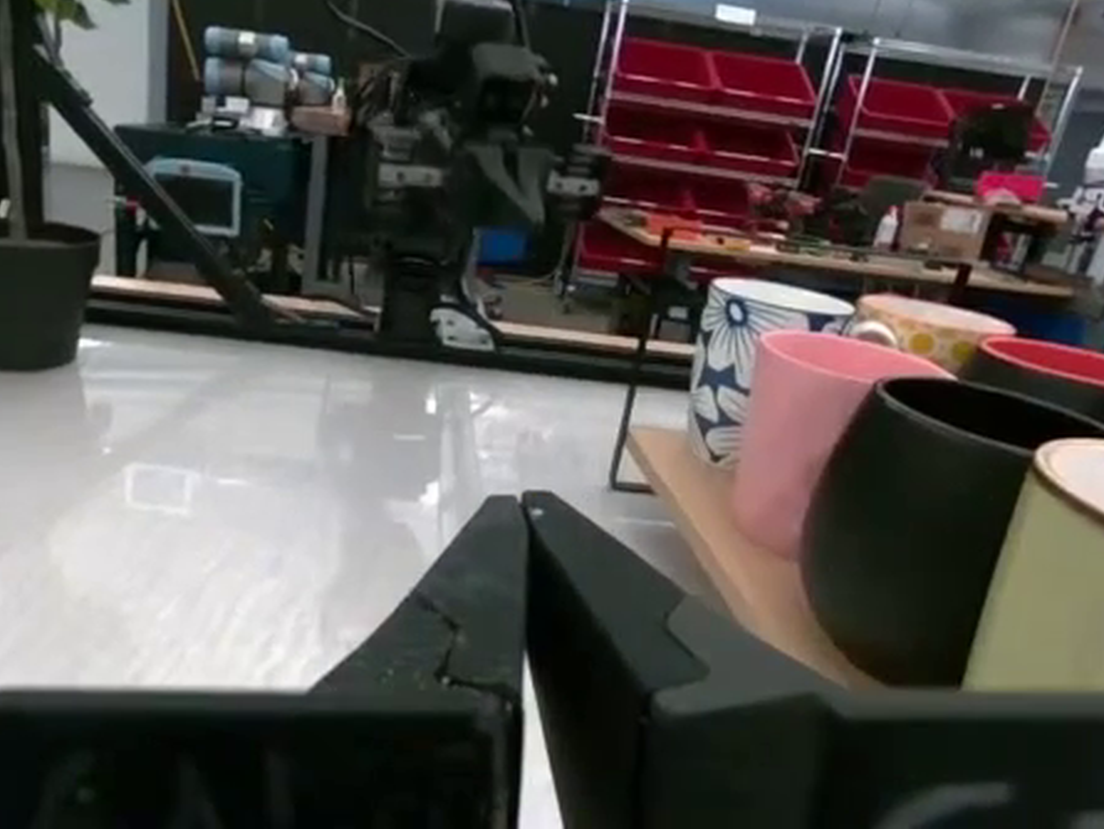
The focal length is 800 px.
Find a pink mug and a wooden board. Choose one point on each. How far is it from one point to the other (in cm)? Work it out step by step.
Pink mug: at (793, 382), depth ≈ 36.4 cm
Wooden board: at (756, 580), depth ≈ 36.7 cm
Offset in the image plane ≈ 9.2 cm
Depth offset = 36.7 - 36.4 = 0.3 cm
Total distance = √(offset in the image plane² + depth offset²) = √(9.2² + 0.3²) = 9.2 cm
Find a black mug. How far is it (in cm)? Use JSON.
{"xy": [931, 459], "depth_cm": 26.3}
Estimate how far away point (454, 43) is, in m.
0.590
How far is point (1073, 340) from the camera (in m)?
3.061
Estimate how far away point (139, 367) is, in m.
0.644
